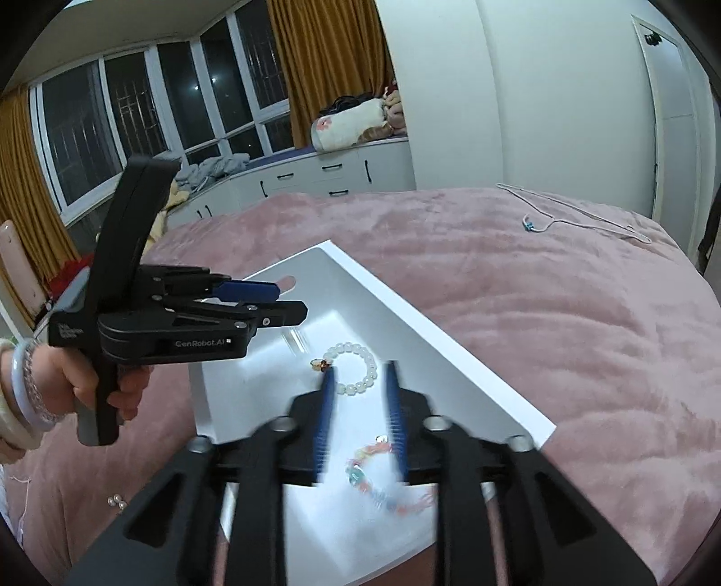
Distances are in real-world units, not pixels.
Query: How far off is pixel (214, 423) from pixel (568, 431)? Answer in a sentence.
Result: Pixel (214, 423) lies at a distance from pixel (568, 431) of about 28.0 centimeters.
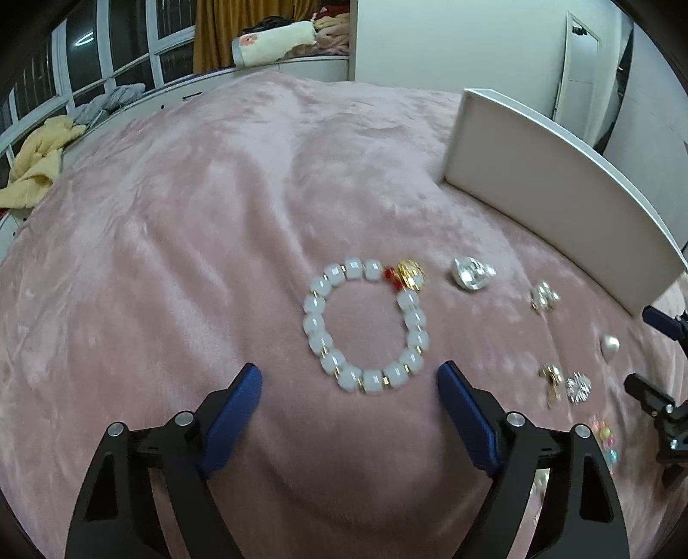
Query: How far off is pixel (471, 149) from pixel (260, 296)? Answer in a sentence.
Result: Pixel (471, 149) lies at a distance from pixel (260, 296) of about 20.9 centimeters.
